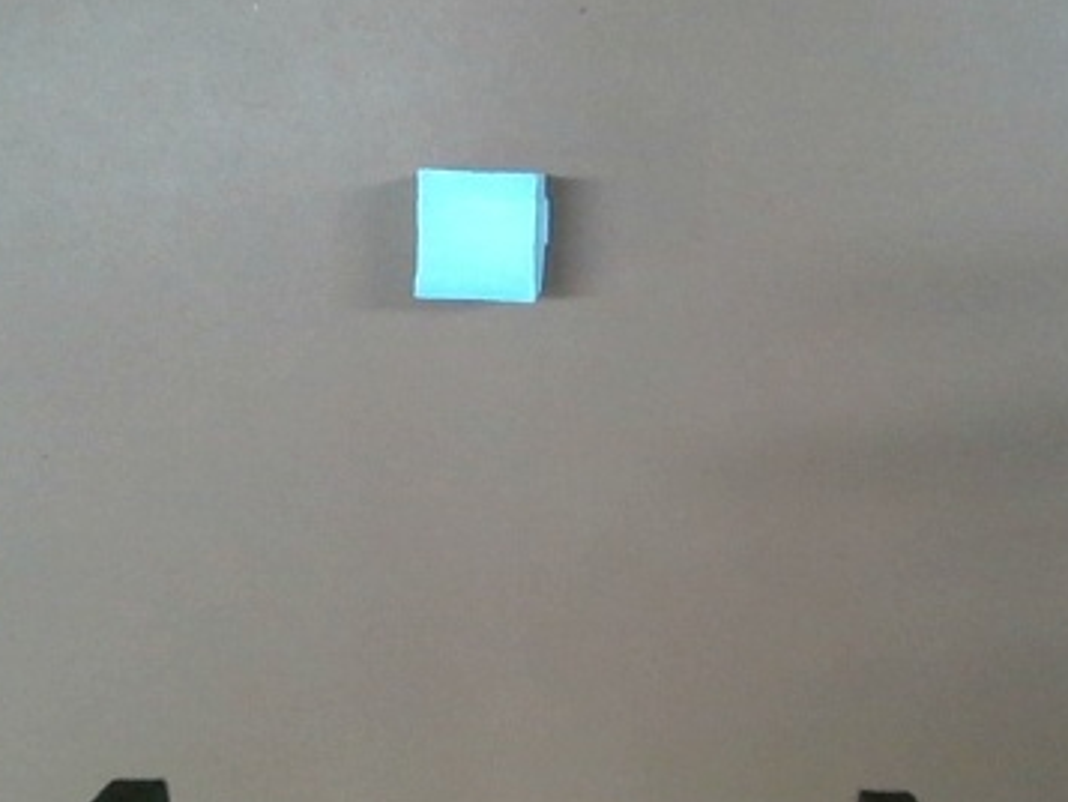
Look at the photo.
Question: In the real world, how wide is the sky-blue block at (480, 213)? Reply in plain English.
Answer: In reality, the sky-blue block at (480, 213) is 6.1 centimetres wide.

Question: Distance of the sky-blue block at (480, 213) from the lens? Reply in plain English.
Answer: The camera sees the sky-blue block at (480, 213) at a depth of 55.3 centimetres.

